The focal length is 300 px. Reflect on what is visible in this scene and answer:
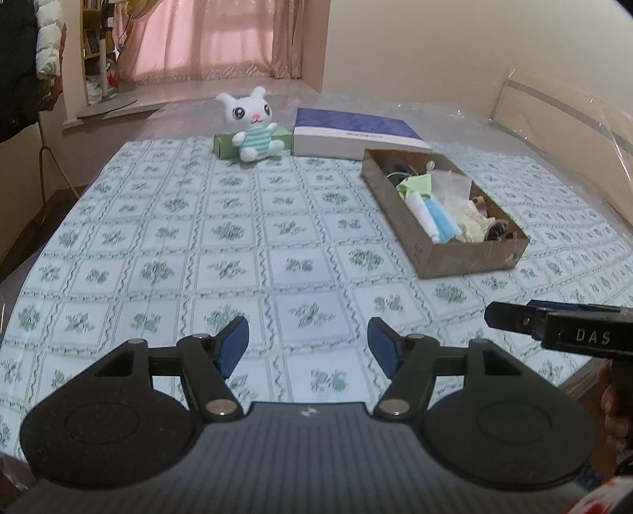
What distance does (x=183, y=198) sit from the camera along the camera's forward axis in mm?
511

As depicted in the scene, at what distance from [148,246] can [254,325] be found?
22.1cm

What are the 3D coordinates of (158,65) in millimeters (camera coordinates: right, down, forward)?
(-1099, -1356, 1637)

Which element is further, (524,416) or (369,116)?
(369,116)

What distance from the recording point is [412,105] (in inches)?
54.28

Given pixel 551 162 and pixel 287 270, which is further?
pixel 551 162

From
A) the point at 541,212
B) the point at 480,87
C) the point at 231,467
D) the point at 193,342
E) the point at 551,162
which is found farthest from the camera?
the point at 480,87

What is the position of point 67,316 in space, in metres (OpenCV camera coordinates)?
(-0.316, 0.086, 0.282)

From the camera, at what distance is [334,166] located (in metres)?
0.669

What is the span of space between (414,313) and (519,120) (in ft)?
5.921

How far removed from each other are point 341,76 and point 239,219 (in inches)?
48.81

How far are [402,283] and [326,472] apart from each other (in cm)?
37.8

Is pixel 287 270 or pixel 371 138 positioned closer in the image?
pixel 287 270

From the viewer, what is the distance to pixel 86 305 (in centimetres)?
30.4

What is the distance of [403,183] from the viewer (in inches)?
20.18

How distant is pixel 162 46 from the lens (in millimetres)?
1549

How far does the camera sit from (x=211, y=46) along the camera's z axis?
163.8 cm

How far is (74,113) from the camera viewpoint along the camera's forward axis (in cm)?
115.0

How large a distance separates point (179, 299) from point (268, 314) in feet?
0.374

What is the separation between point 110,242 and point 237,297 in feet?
0.815

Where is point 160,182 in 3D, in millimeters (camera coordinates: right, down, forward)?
(-312, -145, 554)

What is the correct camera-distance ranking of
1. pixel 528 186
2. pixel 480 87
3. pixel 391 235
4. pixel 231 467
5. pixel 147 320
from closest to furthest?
pixel 231 467, pixel 147 320, pixel 391 235, pixel 528 186, pixel 480 87

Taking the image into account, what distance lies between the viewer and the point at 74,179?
4.278ft
